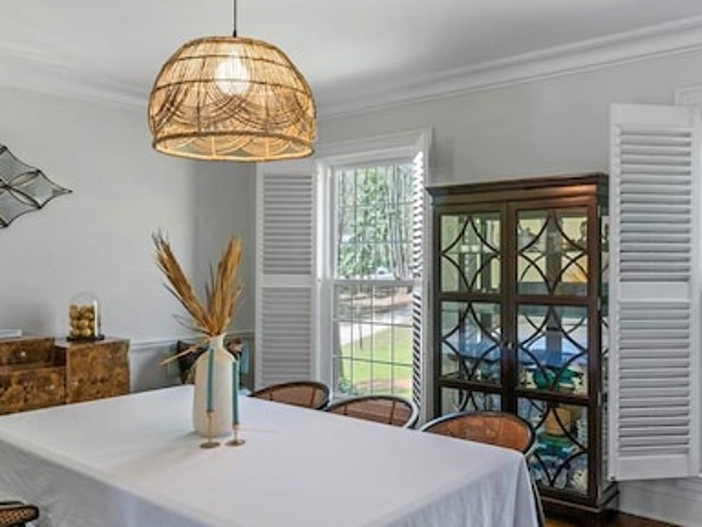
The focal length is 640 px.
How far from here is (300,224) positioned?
512 centimetres

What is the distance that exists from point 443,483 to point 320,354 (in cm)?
325

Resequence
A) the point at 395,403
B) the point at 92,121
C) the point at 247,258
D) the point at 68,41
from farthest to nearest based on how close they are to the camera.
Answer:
the point at 247,258 > the point at 92,121 > the point at 68,41 > the point at 395,403

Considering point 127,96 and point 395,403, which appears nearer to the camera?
point 395,403

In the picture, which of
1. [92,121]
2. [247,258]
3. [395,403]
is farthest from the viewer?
[247,258]

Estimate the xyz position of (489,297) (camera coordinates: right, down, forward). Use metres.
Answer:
(0.81, 0.20, 3.73)

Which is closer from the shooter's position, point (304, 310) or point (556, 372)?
point (556, 372)

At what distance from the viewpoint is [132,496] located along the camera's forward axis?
6.16 feet

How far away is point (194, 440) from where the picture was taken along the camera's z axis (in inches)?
94.7

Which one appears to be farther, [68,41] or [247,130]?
[68,41]

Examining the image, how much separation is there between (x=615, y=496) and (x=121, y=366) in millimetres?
3106

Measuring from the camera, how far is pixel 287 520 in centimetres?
164

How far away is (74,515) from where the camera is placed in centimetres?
209

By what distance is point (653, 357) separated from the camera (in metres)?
3.35

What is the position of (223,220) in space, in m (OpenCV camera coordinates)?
(-1.04, -0.35, 5.40)

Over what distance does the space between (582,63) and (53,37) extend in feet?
9.93

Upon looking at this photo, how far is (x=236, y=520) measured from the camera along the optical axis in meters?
1.65

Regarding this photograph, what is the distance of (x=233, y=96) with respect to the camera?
89.2 inches

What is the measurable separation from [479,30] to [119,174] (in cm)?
275

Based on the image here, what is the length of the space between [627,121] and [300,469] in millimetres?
2530

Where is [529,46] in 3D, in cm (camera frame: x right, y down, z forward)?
(104, -126, 371)

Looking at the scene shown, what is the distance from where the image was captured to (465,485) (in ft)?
6.31

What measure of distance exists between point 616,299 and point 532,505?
5.20 ft
